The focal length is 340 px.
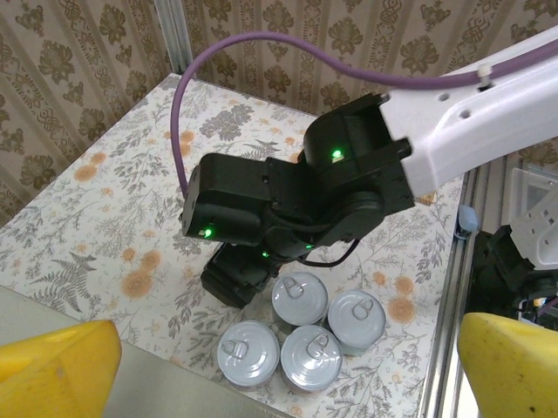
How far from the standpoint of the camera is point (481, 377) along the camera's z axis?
84 mm

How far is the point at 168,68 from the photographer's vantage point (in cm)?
84.0

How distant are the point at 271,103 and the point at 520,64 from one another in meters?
0.618

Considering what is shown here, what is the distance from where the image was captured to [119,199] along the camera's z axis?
60.8 cm

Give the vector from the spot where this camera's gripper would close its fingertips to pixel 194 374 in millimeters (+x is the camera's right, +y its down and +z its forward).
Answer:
(-36, 30, 39)

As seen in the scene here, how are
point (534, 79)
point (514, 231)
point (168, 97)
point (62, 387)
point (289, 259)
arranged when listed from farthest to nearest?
point (168, 97)
point (514, 231)
point (289, 259)
point (534, 79)
point (62, 387)

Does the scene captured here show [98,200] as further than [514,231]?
Yes

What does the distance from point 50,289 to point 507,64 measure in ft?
2.010

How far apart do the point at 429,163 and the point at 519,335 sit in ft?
0.510

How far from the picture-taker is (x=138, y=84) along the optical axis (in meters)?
0.766

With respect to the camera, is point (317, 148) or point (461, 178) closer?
point (317, 148)

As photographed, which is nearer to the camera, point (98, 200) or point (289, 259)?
point (289, 259)

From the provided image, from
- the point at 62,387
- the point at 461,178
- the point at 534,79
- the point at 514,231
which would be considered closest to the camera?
the point at 62,387

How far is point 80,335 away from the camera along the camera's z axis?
0.080m

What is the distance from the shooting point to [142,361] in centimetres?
13.4

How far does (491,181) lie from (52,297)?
77.9 cm

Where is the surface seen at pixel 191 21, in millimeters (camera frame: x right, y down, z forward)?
(-206, -428, 766)

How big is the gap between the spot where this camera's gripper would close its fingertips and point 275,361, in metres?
0.345

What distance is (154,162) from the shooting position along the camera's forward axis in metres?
0.661

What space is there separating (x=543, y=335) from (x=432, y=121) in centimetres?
16.0

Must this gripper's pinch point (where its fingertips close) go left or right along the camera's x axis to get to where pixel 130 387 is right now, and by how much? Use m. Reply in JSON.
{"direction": "left", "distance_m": 0.060}

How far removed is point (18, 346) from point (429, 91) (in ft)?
0.779

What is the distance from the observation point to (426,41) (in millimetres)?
585

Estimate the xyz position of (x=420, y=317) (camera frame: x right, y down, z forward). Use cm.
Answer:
(20.5, 16.0, 49.9)

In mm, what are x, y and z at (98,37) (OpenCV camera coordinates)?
(-345, -326, 634)

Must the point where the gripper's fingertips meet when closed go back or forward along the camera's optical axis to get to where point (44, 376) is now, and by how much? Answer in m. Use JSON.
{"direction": "back", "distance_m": 0.027}

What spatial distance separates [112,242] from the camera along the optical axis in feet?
1.833
